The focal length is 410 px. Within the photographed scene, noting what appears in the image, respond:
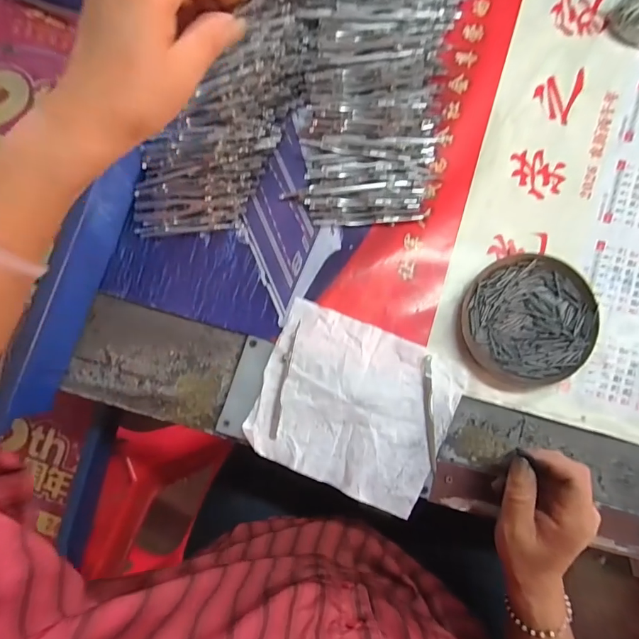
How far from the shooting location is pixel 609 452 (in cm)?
35.5

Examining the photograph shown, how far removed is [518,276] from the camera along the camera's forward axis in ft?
1.256

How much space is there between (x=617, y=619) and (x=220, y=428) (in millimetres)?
1174

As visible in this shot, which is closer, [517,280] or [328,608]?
[328,608]

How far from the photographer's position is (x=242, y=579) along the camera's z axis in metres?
0.291

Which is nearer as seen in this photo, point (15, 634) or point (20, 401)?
point (15, 634)

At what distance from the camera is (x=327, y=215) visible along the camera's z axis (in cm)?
42.4

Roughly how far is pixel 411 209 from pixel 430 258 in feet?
0.162

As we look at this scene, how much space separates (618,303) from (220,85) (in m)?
0.423

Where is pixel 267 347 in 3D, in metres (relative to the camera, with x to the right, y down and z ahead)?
(-0.049, 0.029, 0.393)

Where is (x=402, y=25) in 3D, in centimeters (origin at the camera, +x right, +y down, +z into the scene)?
(7.8, -27.0, 41.7)

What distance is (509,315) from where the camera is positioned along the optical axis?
37.8cm

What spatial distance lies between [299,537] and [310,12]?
532 mm

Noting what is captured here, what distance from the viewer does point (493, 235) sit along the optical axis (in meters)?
0.406

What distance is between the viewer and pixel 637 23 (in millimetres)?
413

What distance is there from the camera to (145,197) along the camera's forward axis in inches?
17.05

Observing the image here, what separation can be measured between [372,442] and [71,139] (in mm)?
298

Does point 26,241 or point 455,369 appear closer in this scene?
point 26,241

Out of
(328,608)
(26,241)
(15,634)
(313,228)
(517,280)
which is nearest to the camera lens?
(15,634)

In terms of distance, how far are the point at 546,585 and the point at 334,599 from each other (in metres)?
0.165

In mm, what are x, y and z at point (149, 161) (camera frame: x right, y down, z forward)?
(-164, -150, 426)

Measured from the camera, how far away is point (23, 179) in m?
0.231

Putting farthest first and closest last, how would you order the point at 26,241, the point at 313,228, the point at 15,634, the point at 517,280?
the point at 313,228, the point at 517,280, the point at 26,241, the point at 15,634
